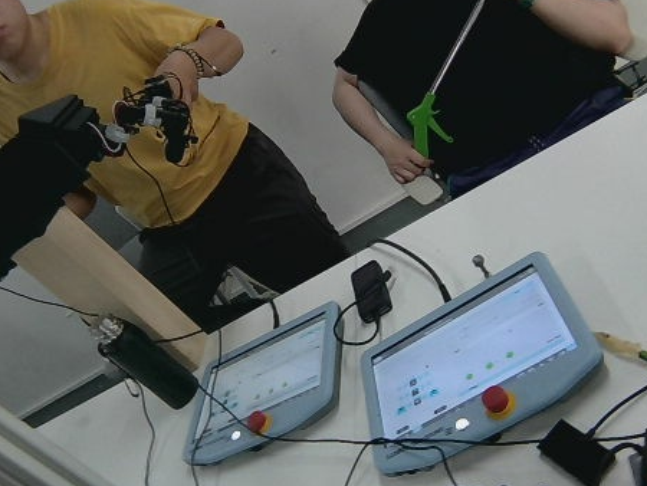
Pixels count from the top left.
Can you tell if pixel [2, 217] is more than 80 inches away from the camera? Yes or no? no
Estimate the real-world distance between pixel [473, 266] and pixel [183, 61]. approx. 75.9 centimetres
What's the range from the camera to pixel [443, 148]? approx. 150.6 centimetres
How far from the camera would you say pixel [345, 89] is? approx. 165.9 centimetres
